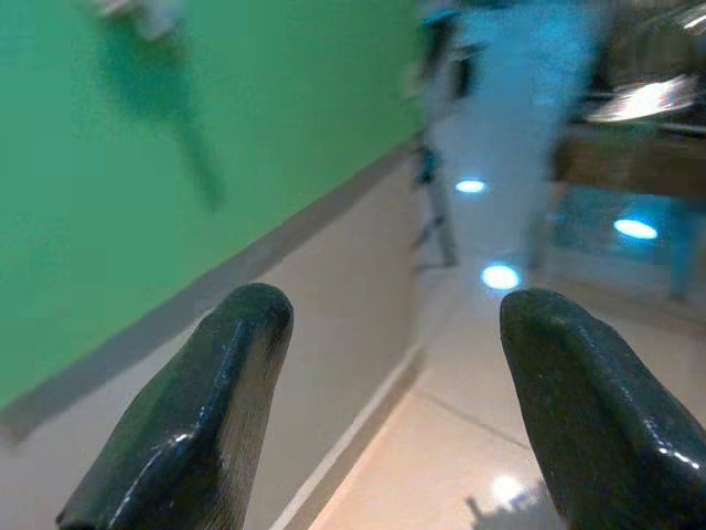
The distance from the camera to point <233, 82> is 339 mm.
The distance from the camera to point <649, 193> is 988 mm.
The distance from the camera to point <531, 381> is 88 mm.
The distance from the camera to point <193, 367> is 66 mm.
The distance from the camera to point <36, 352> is 290 mm.
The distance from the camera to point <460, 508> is 836 mm.
